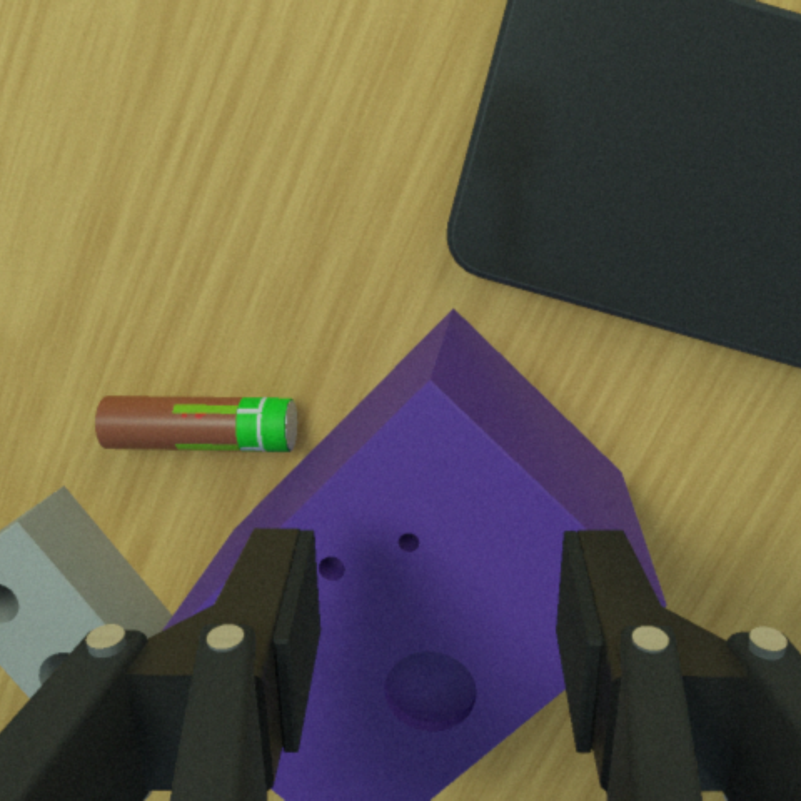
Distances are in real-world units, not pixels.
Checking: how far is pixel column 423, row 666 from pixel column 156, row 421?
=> Roughly 9.8 cm
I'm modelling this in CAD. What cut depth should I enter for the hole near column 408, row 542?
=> Roughly 0.6 cm
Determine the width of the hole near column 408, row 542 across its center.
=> Roughly 0.4 cm
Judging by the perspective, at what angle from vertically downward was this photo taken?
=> Roughly 18°
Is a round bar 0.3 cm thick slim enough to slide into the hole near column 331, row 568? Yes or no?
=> Yes
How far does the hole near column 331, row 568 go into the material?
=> Roughly 0.6 cm
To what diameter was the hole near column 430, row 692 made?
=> Roughly 1.9 cm
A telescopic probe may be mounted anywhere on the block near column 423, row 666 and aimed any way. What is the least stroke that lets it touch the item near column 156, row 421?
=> Roughly 0.4 cm
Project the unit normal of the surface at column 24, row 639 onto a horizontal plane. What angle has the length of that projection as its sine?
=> Roughly 0°
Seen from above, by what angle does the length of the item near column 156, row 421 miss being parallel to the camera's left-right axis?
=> Roughly 1°
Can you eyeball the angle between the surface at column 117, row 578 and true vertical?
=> Roughly 0°
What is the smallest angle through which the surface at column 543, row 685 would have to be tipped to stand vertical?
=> Roughly 90°
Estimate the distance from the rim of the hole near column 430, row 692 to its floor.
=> Roughly 0.3 cm
